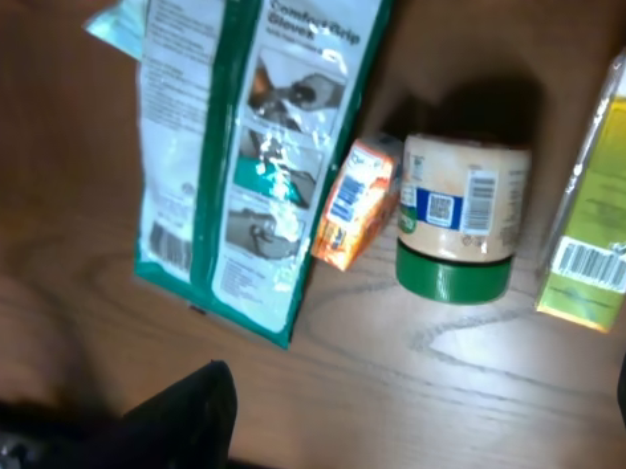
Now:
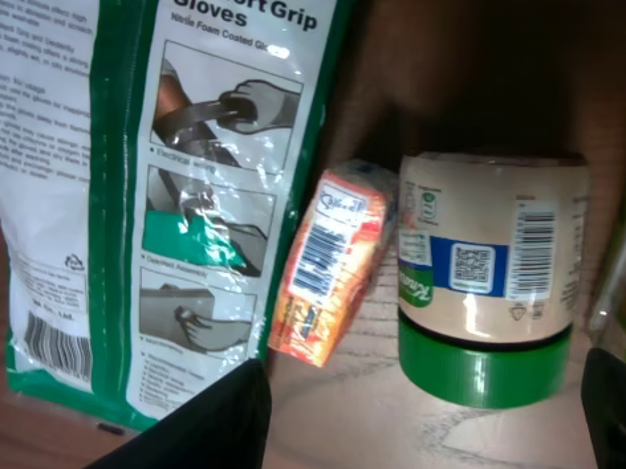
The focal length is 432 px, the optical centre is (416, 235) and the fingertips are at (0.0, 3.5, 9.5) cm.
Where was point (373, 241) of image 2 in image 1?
[383, 189]
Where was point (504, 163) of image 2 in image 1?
[466, 144]
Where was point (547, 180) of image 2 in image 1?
[491, 157]
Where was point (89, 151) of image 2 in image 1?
[206, 114]
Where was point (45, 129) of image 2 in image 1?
[180, 98]
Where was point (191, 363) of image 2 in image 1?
[257, 266]
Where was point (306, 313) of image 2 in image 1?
[336, 233]
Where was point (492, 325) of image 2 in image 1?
[451, 248]
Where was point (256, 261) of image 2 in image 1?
[307, 198]
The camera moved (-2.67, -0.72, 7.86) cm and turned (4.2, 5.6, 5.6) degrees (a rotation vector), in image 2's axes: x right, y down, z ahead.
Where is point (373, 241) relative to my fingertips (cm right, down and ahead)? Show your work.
Same point in image 1: (383, 189)
Lens distortion: small
Corrected for the turn = (383, 189) rotated by (-4.2, -5.6, -5.6) degrees = (338, 226)
Shift in x = 338 − 373 = -35 px
Pixels from centre = 338 − 416 = -78 px
Depth = (focal length × move right − pixels from centre × move ahead) ÷ shift = (432 × (-2.67) − (-78) × 7.86) ÷ (-35) = (-1153.44 − (-613.08)) ÷ (-35) = -540.36 ÷ (-35) = 15.4 cm
Right of the camera = (x − centre x) × depth ÷ focal length = (373 − 416) × 15.4 ÷ 432 = -1.5 cm
Down from the camera = (y − centre y) × depth ÷ focal length = (241 − 235) × 15.4 ÷ 432 = 0.2 cm
Offset = (right, down, depth) − fingertips = (-1.5, 0.2, 15.4) − (0.0, 3.5, 9.5) = (-1.5, -3.3, 5.9) cm
Would the fingertips close on that exact spot? no
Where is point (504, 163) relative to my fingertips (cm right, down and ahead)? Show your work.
Same point in image 1: (466, 144)
Lens distortion: small
Corrected for the turn = (466, 144) rotated by (-4.2, -5.6, -5.6) degrees = (416, 175)
Shift in x = 416 − 504 = -88 px
Pixels from centre = 416 − 416 = 0 px
Depth = (focal length × move right − pixels from centre × move ahead) ÷ shift = (432 × (-2.67) − 0 × 7.86) ÷ (-88) = (-1153.44 − 0) ÷ (-88) = -1153.44 ÷ (-88) = 13.1 cm
Right of the camera = (x − centre x) × depth ÷ focal length = (504 − 416) × 13.1 ÷ 432 = 2.7 cm
Down from the camera = (y − centre y) × depth ÷ focal length = (163 − 235) × 13.1 ÷ 432 = -2.2 cm
Offset = (right, down, depth) − fingertips = (2.7, -2.2, 13.1) − (0.0, 3.5, 9.5) = (2.7, -5.7, 3.6) cm
Would the fingertips close on that exact spot? no
